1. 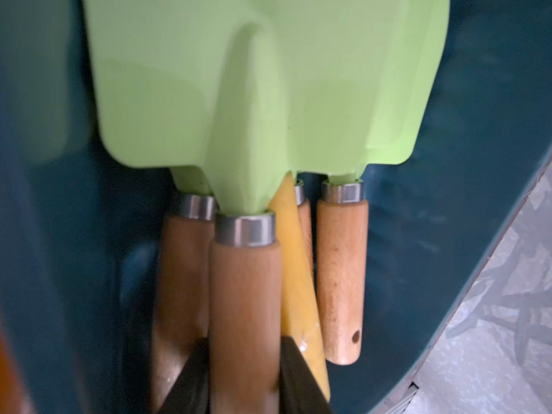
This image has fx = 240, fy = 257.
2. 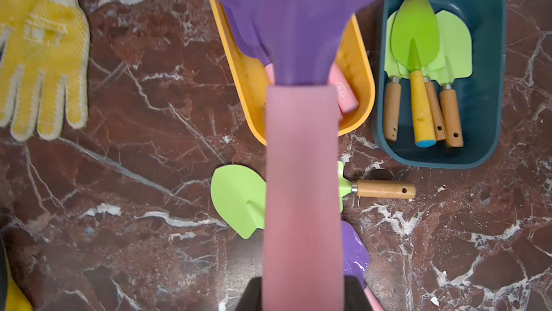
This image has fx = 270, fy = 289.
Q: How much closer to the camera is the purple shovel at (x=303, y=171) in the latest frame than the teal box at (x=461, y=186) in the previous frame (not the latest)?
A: 1.9 inches
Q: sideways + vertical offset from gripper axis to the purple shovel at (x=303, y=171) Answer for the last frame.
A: Left 0.0 inches / up 2.0 inches
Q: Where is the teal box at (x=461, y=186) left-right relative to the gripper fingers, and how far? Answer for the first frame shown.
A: Right 4.1 inches
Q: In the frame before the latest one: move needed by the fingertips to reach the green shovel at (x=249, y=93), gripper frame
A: Right 0.0 inches / up 3.4 inches / forward 0.2 inches
